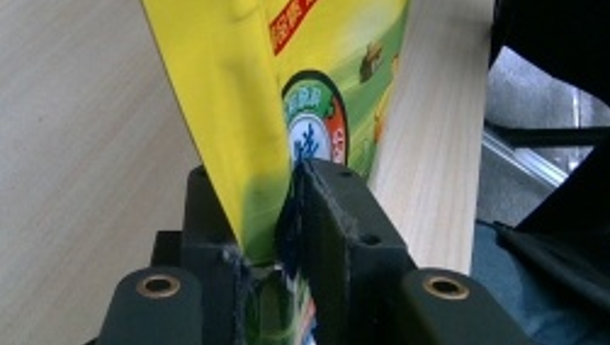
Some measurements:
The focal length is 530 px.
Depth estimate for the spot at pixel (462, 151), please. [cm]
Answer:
27.4 cm
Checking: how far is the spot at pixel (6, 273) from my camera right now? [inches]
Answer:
5.3 in
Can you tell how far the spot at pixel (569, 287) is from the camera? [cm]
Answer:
33.5 cm
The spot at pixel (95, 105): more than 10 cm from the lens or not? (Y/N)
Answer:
Y
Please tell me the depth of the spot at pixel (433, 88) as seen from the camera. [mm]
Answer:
292 mm
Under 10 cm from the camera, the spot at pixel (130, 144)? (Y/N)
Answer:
N
